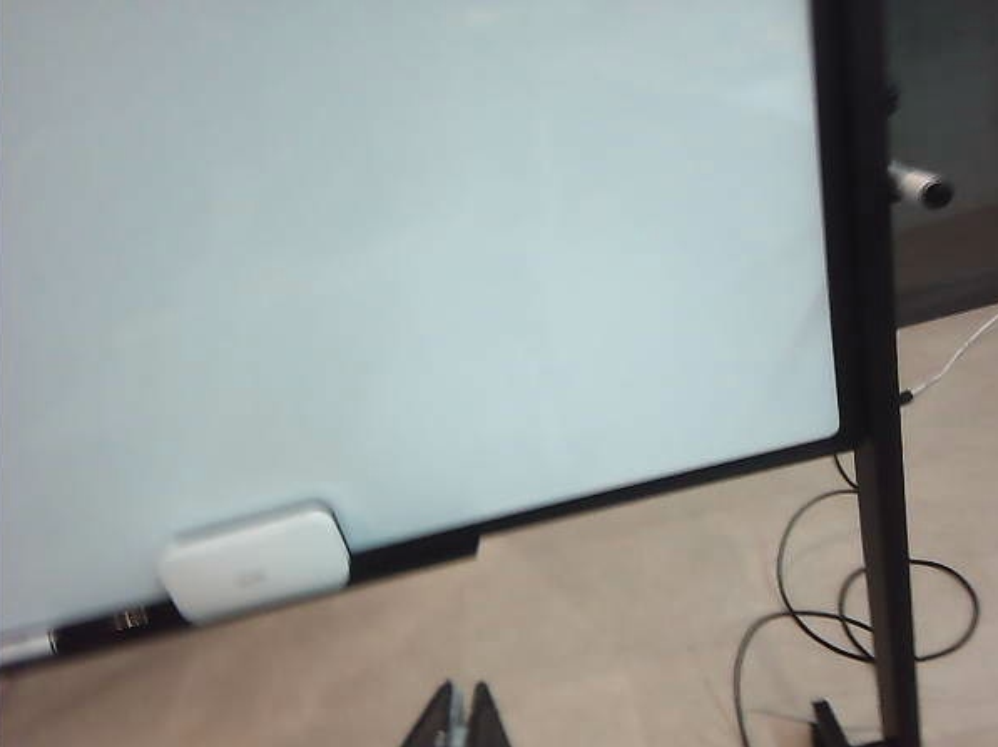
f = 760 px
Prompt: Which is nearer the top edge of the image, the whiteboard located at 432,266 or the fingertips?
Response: the whiteboard located at 432,266

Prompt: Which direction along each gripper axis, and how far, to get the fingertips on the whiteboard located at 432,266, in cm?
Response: left 6.6 centimeters; down 10.0 centimeters; forward 39.4 centimeters

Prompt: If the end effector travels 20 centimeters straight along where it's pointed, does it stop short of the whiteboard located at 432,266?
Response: yes

